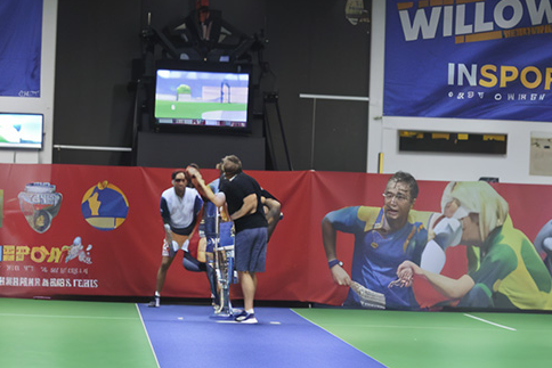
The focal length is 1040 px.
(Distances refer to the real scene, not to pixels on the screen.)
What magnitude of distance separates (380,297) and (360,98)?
3.86 m

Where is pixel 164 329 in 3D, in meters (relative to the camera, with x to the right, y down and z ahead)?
(-1.30, 1.72, 12.29)

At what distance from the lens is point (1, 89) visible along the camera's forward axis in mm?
17849

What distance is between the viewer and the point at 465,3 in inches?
723

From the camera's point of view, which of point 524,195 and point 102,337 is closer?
point 102,337

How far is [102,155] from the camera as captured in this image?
58.6ft

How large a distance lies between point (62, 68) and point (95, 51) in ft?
2.04

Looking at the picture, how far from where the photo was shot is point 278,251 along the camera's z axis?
16.1 m

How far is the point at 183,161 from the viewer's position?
17201 millimetres

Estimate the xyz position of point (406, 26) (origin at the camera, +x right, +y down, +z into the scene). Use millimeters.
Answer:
(2290, -2755, 18231)

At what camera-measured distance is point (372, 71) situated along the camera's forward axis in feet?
59.7

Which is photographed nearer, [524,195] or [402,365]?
[402,365]

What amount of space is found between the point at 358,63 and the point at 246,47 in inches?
80.4

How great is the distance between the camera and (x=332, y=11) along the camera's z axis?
59.6 ft

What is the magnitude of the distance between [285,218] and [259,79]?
284 centimetres

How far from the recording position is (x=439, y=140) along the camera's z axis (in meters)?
18.1

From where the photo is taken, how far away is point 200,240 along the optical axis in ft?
50.1

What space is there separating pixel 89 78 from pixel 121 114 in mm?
812

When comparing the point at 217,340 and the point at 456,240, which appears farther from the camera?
the point at 456,240

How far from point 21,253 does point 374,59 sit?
678 centimetres

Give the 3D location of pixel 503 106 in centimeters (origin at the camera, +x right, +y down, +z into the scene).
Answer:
(401, -137, 1819)
